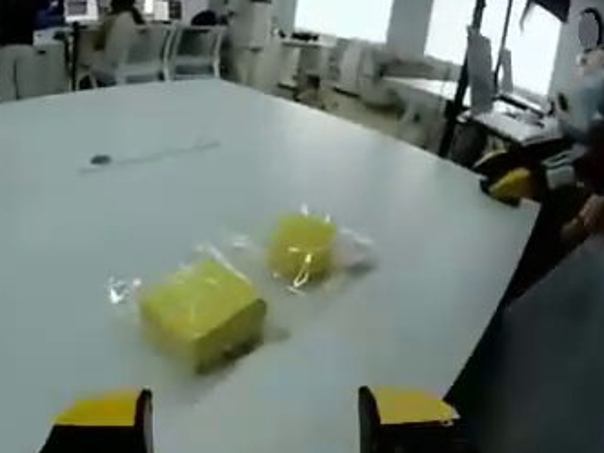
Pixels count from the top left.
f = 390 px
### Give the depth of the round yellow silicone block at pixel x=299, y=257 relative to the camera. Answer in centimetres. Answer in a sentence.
Along the camera's viewing axis, the round yellow silicone block at pixel x=299, y=257 is 39.1 centimetres out.

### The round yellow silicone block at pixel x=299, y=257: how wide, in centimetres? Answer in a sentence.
The real-world width of the round yellow silicone block at pixel x=299, y=257 is close to 6.7 centimetres.

